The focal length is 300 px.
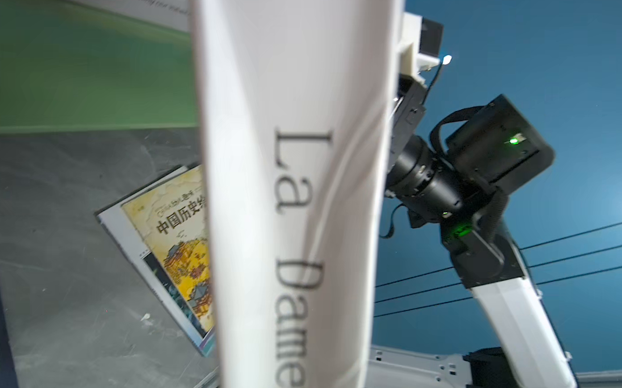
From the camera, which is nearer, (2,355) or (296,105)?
(296,105)

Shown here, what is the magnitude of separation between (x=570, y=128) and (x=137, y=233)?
2.529 ft

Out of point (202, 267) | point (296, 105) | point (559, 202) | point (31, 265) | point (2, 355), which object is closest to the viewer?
point (296, 105)

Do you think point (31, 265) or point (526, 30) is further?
point (526, 30)

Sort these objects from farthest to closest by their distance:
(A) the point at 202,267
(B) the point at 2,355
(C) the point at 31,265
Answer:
(A) the point at 202,267 → (C) the point at 31,265 → (B) the point at 2,355

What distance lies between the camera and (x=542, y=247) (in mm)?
621

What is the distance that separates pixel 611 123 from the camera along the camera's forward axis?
0.561m

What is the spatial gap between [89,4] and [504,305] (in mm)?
443

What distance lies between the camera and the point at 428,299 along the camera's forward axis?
725mm

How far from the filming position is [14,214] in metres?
0.331

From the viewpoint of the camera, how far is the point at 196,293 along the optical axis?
48.2 centimetres

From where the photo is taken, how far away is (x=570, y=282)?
0.611 metres

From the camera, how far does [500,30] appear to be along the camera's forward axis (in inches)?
24.54

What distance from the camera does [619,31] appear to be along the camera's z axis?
54.7cm

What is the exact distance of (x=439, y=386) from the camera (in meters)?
0.429

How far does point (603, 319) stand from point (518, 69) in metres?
0.481

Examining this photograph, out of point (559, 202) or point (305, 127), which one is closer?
point (305, 127)

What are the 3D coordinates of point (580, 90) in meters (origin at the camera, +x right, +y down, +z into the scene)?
(0.479, -0.172, 0.577)

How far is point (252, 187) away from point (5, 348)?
1.289ft

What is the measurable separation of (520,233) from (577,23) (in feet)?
1.190

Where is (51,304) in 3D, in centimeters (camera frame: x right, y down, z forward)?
(-30.6, 12.2, 32.9)

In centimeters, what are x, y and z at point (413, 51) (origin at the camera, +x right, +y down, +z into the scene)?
(9.1, -12.0, 28.4)

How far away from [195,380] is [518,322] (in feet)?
1.422
